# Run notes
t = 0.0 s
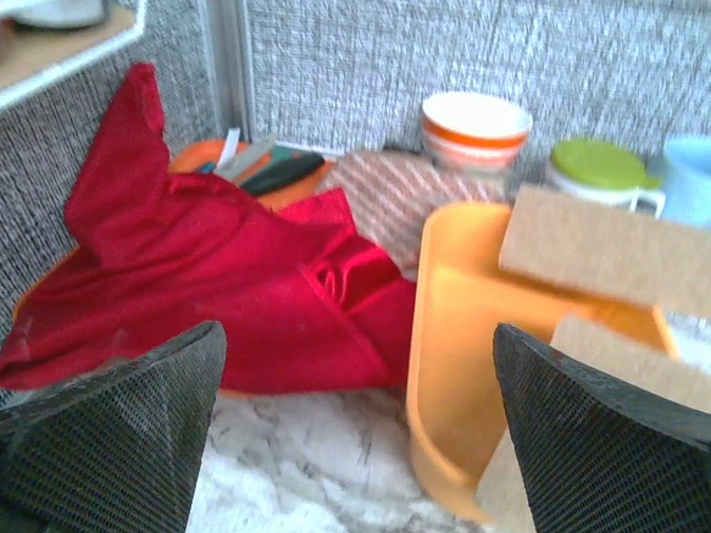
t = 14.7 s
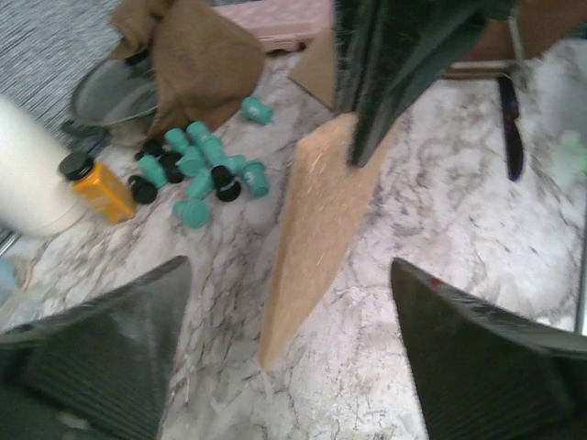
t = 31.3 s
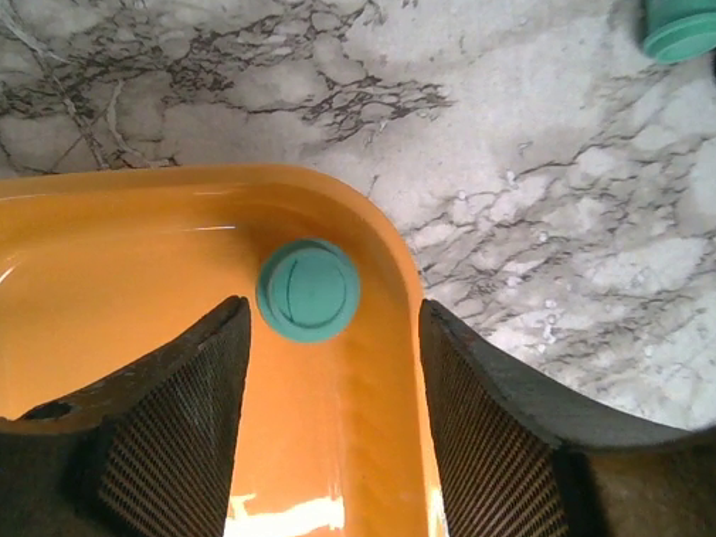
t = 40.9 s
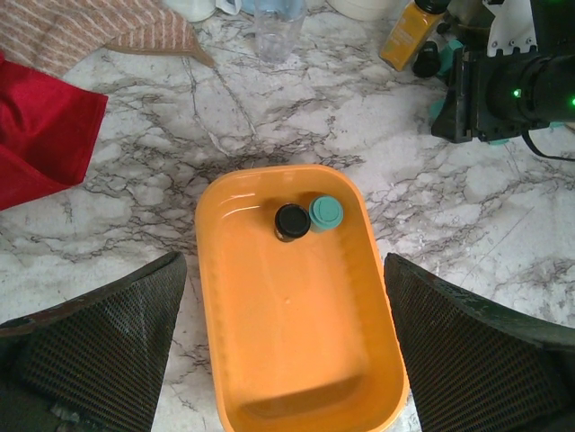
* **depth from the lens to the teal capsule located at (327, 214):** 0.36 m
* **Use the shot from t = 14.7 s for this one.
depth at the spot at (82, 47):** 0.64 m
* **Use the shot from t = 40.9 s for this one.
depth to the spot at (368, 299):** 0.34 m
